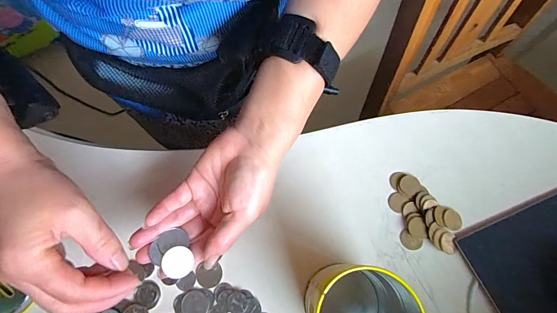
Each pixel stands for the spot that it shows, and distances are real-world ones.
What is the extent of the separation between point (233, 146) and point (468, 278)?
0.246 m

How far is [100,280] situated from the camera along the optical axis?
210mm

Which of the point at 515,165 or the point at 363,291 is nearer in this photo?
the point at 363,291

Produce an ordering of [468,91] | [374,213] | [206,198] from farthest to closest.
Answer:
1. [468,91]
2. [374,213]
3. [206,198]

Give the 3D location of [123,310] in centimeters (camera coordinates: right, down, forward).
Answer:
(-14.2, 14.1, 28.8)

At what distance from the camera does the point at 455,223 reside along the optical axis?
1.000 ft

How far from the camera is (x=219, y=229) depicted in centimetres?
24.2

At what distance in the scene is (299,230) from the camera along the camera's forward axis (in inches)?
12.11

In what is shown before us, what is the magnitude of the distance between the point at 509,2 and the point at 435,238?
488mm

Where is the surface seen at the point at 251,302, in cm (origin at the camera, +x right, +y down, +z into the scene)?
(-2.5, 13.3, 28.7)

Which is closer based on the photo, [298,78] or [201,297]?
[298,78]

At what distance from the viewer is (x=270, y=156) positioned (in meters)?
0.243

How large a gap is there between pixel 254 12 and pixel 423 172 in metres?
0.227

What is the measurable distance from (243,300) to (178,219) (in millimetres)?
97

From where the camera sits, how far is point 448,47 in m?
0.590

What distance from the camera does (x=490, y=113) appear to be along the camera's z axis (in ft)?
1.140

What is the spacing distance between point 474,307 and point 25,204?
1.179ft

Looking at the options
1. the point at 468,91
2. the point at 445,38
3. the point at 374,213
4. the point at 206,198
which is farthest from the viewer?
the point at 468,91

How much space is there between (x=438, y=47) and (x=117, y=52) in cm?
51.1

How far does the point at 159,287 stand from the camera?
0.295 meters

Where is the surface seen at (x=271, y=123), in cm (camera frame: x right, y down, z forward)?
(-0.6, -2.6, 24.5)

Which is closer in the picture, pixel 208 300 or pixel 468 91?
pixel 208 300

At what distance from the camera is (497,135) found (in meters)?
0.336
